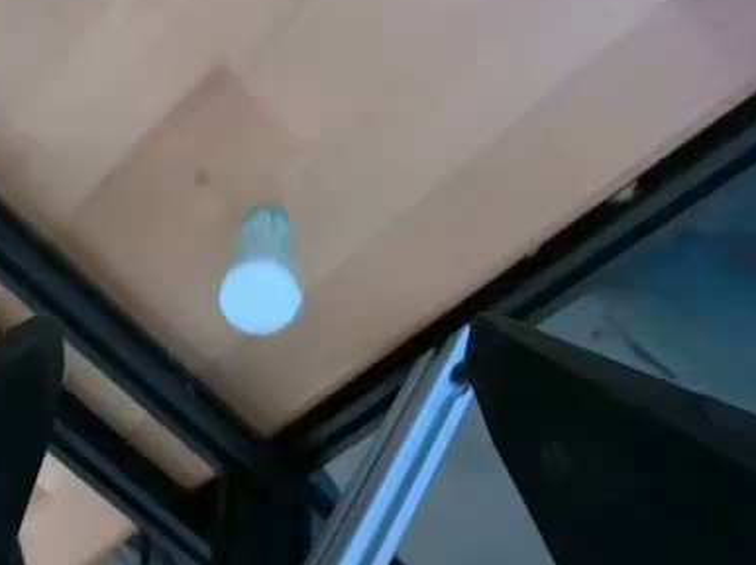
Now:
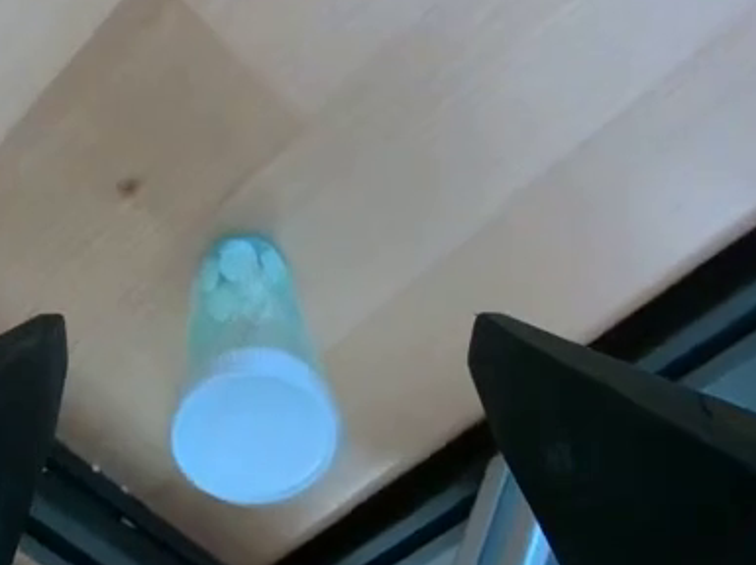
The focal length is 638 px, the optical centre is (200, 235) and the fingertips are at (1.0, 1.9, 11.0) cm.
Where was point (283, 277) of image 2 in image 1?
[286, 231]
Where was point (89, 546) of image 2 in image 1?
[170, 396]
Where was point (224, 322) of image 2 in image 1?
[248, 248]
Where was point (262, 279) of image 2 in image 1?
[274, 231]
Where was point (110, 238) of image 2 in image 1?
[190, 206]
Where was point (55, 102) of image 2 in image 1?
[162, 131]
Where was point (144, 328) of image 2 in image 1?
[206, 261]
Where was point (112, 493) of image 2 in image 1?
[181, 367]
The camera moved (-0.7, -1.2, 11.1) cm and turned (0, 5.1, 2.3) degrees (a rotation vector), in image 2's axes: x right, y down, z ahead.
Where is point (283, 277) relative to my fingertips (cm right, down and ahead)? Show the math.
Match in image 1: (286, 231)
Lens distortion: small
With the camera's turn undone = (286, 231) rotated by (0, -5.1, -2.3) degrees = (229, 229)
Shift in x = 229 - 283 = -54 px
Pixels from centre = 229 - 200 = 29 px
Depth = (focal length * move right - pixels from centre * move ahead) / shift = (638 * (-0.7) - 29 * 11.1) / (-54) = (-446.6 - 321.9) / (-54) = -768.5 / (-54) = 14.2 cm
Right of the camera = (x - centre x) * depth / focal length = (283 - 200) * 14.2 / 638 = 1.8 cm
Down from the camera = (y - centre y) * depth / focal length = (277 - 235) * 14.2 / 638 = 0.9 cm
From the fingertips = (right, down, depth) - fingertips = (1.8, 0.9, 14.2) - (1.0, 1.9, 11.0) = (0.8, -1.0, 3.2) cm
Between the fingers? no
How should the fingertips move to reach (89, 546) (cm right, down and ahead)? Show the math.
Match in image 1: (170, 396)
Lens distortion: small
With the camera's turn undone = (170, 396) rotated by (0, -5.1, -2.3) degrees = (119, 399)
Shift in y = 399 - 546 = -147 px
Pixels from centre = 399 - 235 = 164 px
Depth = (focal length * move down - pixels from centre * move ahead) / shift = (638 * (-1.2) - 164 * 11.1) / (-147) = (-765.6 - 1820.4) / (-147) = -2586 / (-147) = 17.6 cm
Right of the camera = (x - centre x) * depth / focal length = (89 - 200) * 17.6 / 638 = -3.1 cm
Down from the camera = (y - centre y) * depth / focal length = (546 - 235) * 17.6 / 638 = 8.6 cm
From the fingertips = (right, down, depth) - fingertips = (-3.1, 8.6, 17.6) - (1.0, 1.9, 11.0) = (-4.1, 6.7, 6.6) cm
Between the fingers? no
